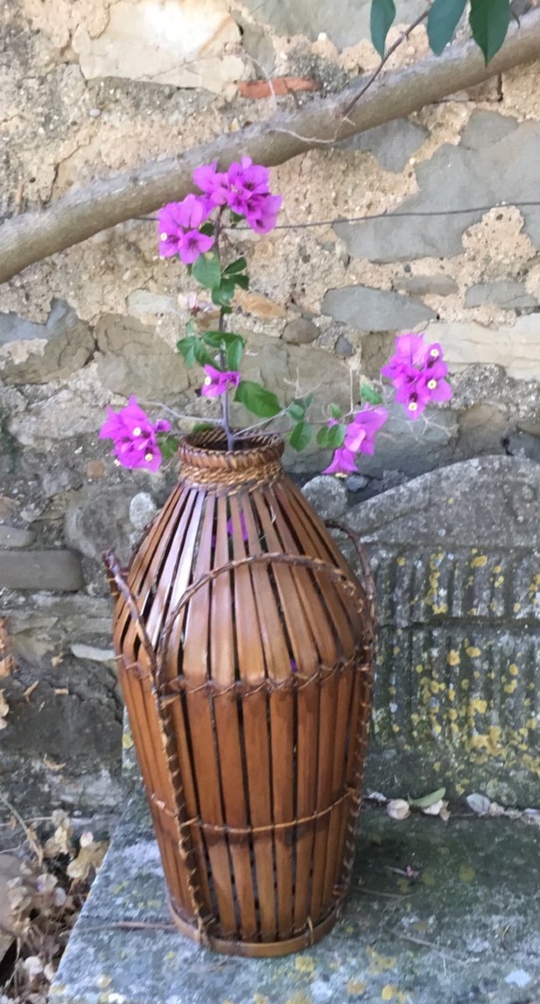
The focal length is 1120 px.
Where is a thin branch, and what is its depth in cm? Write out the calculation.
Pixel: (384, 61)
Edge pixels: (343, 117), (428, 7)
Size in pixels = sqrt((428 - 343)^2 + (117 - 7)^2) = 139 px
Physical size: about 12.8 cm
Distance = focal length * physical size / size in pixels = 1120 * 12.8 / 139 = 103.1 cm
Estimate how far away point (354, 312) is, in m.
1.184
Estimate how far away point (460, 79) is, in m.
1.071
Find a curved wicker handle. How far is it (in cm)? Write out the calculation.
Pixel: (246, 563)
Edge pixels: (166, 622), (326, 561)
Size in pixels = sqrt((326 - 166)^2 + (622 - 561)^2) = 171 px
Physical size: about 14.1 cm
Distance = focal length * physical size / size in pixels = 1120 * 14.1 / 171 = 92.4 cm
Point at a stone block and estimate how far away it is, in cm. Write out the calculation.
Pixel: (457, 628)
Edge pixels: (457, 791), (460, 463)
Size in pixels = sqrt((460 - 457)^2 + (791 - 463)^2) = 328 px
Physical size: about 33.8 cm
Distance = focal length * physical size / size in pixels = 1120 * 33.8 / 328 = 115.4 cm
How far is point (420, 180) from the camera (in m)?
1.132
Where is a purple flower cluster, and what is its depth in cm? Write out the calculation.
Pixel: (213, 196)
Edge pixels: (160, 241), (269, 176)
Size in pixels = sqrt((269 - 160)^2 + (241 - 176)^2) = 127 px
Physical size: about 10.3 cm
Distance = focal length * physical size / size in pixels = 1120 * 10.3 / 127 = 90.8 cm
